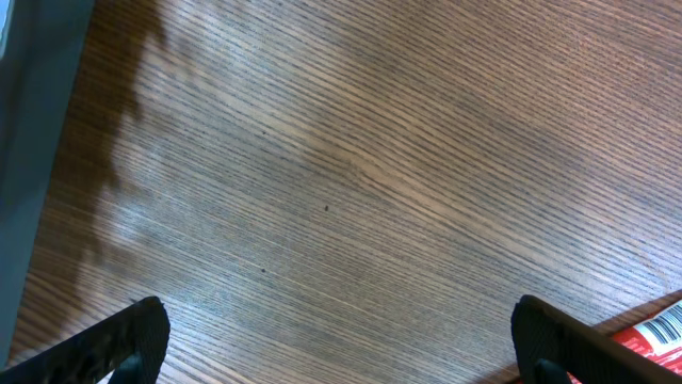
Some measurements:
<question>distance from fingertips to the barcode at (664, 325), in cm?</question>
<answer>16.3</answer>
